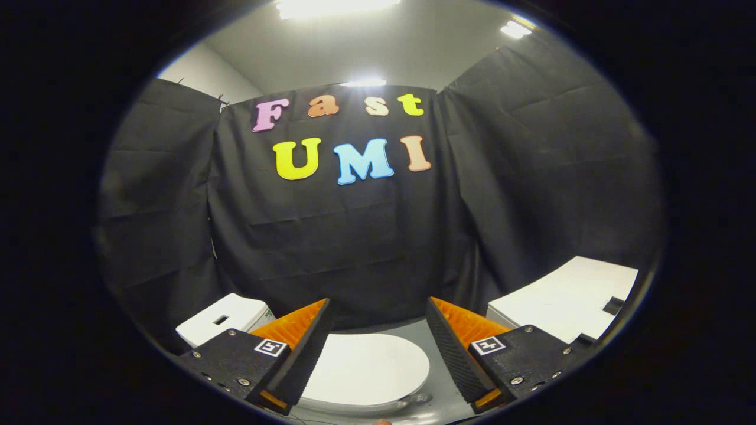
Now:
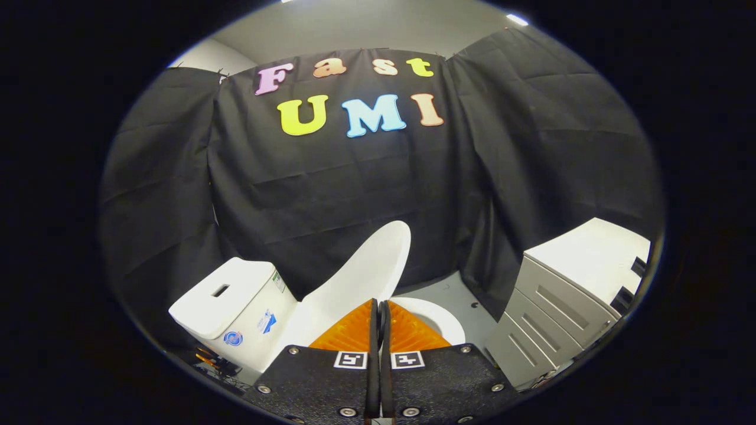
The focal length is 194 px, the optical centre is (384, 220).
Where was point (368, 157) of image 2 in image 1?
[357, 205]
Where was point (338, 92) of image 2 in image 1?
[330, 135]
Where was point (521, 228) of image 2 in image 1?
[505, 270]
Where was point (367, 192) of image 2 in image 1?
[356, 237]
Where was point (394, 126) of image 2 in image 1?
[382, 173]
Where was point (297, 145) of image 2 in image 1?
[291, 190]
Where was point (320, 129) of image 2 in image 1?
[312, 175]
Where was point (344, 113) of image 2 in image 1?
[335, 159]
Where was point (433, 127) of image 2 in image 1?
[421, 172]
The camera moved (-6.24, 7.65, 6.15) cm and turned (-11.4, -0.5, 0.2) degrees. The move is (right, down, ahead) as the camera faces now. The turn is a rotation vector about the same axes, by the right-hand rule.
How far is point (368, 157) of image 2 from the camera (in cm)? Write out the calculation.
Same point in image 1: (357, 205)
Lens distortion: too large to triangulate
Depth by eye: about 106.5 cm
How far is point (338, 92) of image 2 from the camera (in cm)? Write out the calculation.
Same point in image 1: (330, 135)
Lens distortion: too large to triangulate
Depth by eye: about 95.1 cm
